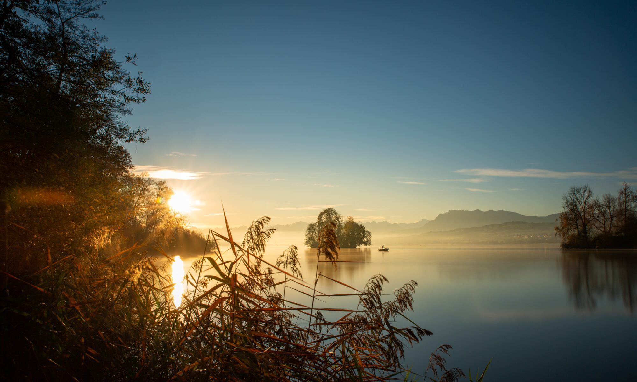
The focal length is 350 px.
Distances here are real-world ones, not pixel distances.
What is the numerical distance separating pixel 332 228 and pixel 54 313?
1574mm

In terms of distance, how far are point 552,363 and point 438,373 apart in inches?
131

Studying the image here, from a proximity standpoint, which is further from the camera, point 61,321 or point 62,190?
point 62,190

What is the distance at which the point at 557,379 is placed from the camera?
283 inches

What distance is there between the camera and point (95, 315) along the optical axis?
1881 mm

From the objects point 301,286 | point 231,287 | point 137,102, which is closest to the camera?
point 231,287

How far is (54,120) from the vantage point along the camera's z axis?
668 cm

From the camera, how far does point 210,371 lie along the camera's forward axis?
1380 millimetres

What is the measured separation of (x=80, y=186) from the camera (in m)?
7.32

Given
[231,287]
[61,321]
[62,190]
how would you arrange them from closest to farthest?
[231,287], [61,321], [62,190]

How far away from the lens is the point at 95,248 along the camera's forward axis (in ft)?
26.4

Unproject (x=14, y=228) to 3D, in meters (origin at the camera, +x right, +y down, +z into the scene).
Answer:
(-4.41, 0.55, 5.01)

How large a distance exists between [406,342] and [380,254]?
39.5 m

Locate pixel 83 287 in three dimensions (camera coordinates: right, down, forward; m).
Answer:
(-1.57, 0.64, 2.31)

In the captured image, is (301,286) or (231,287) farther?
(301,286)

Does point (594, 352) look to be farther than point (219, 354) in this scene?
Yes

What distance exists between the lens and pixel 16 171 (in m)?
5.57

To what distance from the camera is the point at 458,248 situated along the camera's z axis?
73500mm

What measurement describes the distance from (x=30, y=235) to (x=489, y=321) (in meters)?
12.7

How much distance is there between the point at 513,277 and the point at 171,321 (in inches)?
969

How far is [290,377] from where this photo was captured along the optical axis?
70.2 inches

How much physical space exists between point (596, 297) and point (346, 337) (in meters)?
19.4

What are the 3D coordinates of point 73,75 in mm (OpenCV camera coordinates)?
(-5633, -2650, 7941)
